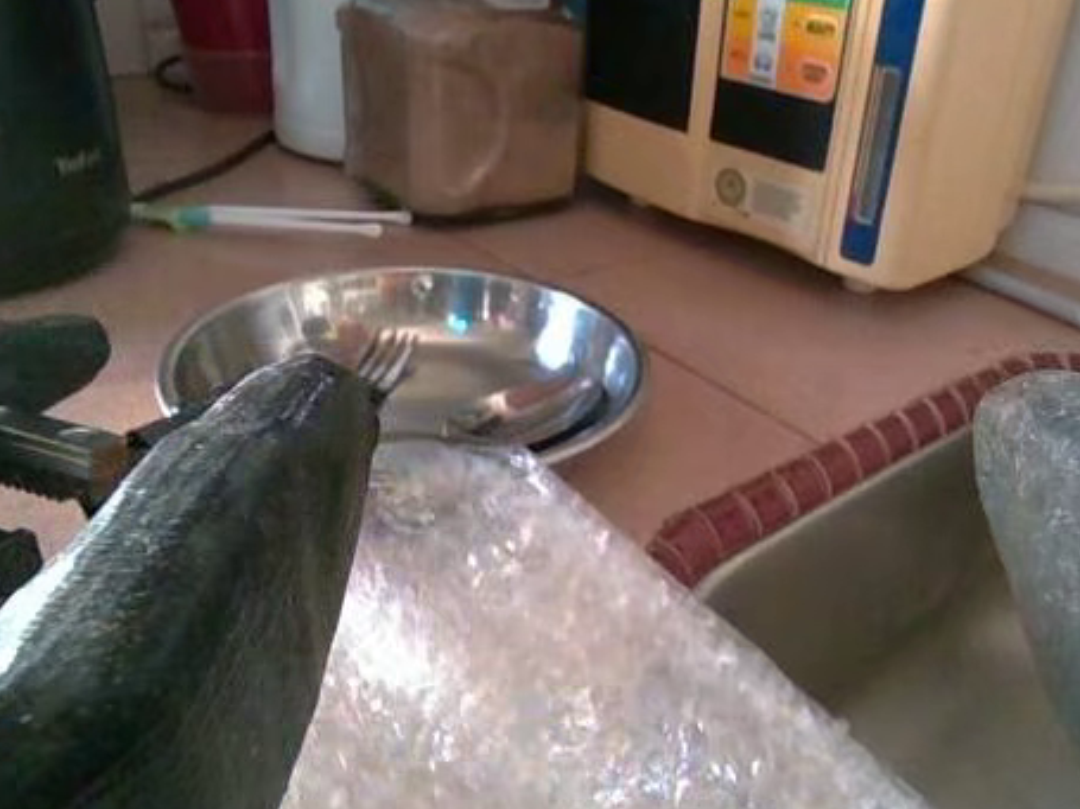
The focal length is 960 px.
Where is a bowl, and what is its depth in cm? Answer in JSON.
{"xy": [494, 333], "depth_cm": 38.7}
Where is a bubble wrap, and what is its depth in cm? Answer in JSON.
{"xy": [554, 760], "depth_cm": 18.4}
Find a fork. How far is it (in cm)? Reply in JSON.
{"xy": [383, 364], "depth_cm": 37.8}
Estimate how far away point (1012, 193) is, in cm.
50.9
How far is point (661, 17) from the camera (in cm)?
50.7
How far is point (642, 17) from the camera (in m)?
0.518
